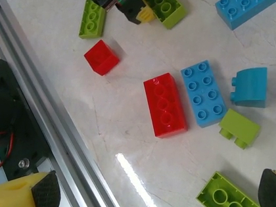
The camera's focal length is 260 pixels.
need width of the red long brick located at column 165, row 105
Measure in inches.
1.4 in
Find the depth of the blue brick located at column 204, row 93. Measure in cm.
26.4 cm
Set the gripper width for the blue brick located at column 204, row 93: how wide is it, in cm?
3.2 cm
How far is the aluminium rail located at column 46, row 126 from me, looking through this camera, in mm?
351 mm
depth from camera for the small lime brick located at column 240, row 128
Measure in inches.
9.0 in
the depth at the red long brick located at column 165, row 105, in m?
0.275 m
